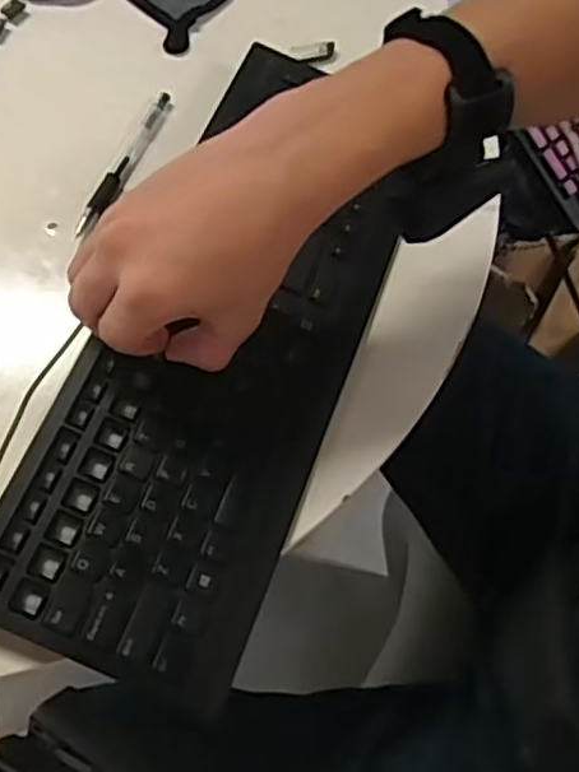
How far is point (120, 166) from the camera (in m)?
0.519
